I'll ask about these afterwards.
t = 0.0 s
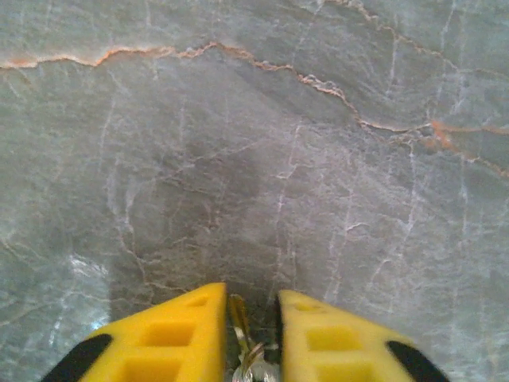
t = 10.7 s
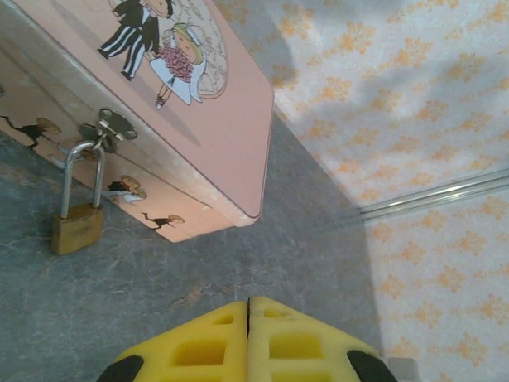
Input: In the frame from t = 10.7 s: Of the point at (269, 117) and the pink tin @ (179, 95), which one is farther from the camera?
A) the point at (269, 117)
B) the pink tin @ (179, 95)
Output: A)
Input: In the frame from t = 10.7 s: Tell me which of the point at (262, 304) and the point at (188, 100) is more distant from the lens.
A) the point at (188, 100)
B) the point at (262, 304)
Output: A)
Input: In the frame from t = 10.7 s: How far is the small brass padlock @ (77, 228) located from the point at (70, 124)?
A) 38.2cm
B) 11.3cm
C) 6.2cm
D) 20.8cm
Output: C)
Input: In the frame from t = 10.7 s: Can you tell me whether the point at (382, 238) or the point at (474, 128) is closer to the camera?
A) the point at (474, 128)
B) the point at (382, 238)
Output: A)
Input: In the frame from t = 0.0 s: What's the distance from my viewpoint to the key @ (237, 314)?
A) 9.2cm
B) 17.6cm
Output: A)
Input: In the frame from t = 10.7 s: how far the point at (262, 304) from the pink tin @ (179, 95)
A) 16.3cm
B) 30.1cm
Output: A)
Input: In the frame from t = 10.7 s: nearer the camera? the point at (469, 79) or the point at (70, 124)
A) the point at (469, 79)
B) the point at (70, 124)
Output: B)
